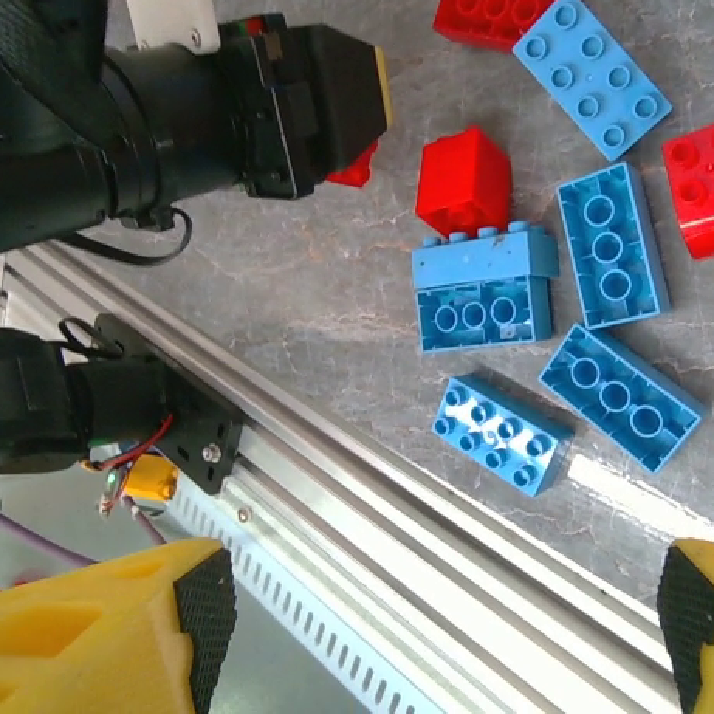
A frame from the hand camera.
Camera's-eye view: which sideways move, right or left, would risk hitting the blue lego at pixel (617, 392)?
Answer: right
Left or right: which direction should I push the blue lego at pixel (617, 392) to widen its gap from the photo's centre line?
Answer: right
